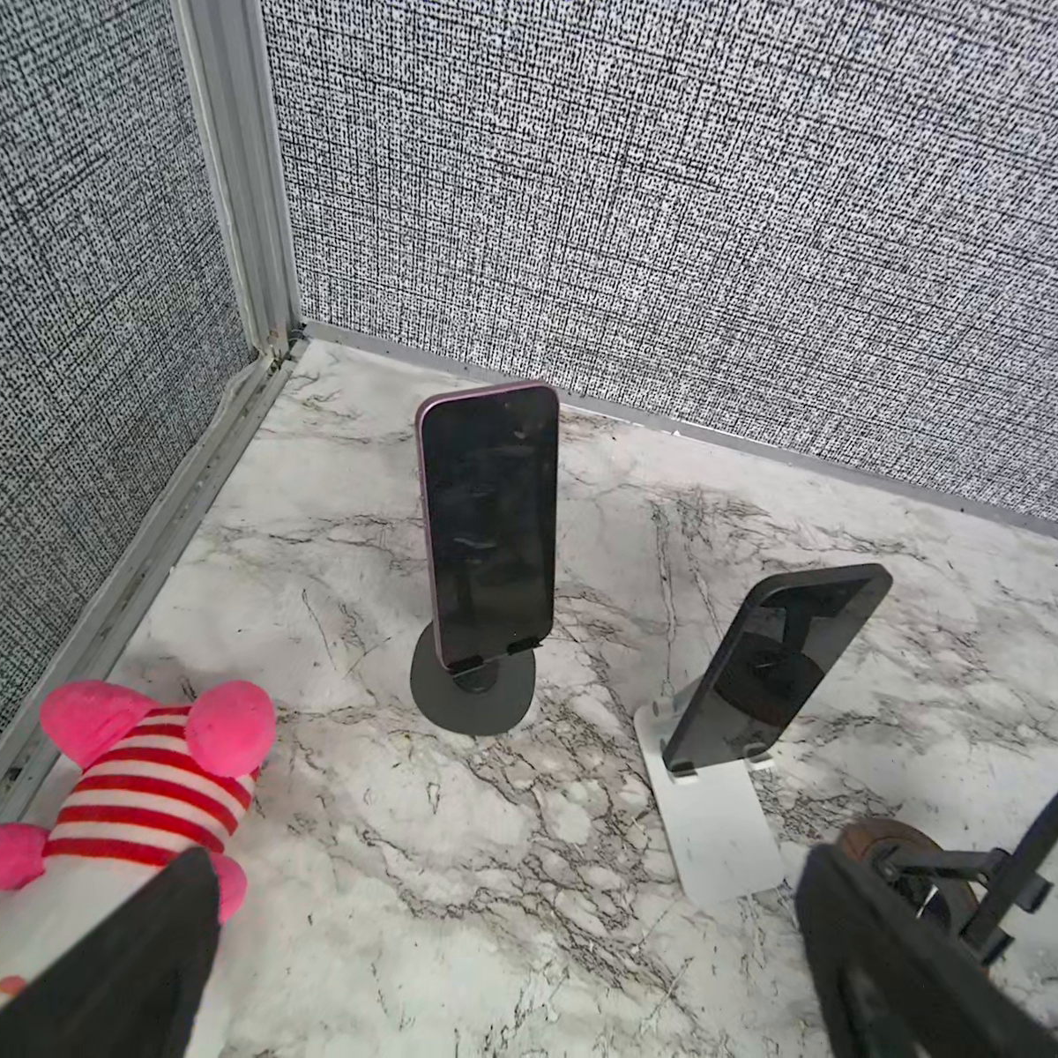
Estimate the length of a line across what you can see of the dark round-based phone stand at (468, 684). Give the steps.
Real size ~ 8.1 cm
Edge pixels: (411, 669), (531, 702)
Size in the image = sqrt((531 - 411)**2 + (702 - 669)**2) = 124 px
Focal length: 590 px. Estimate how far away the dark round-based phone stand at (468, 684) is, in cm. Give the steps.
Depth = focal length * real size / size in the image = 590 * 8.1 / 124 = 38.5 cm
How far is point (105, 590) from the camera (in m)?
0.440
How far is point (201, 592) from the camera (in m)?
0.397
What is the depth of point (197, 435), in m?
0.530
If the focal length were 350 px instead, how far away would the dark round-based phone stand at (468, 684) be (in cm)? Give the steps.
Depth = focal length * real size / size in the image = 350 * 8.1 / 124 = 22.9 cm
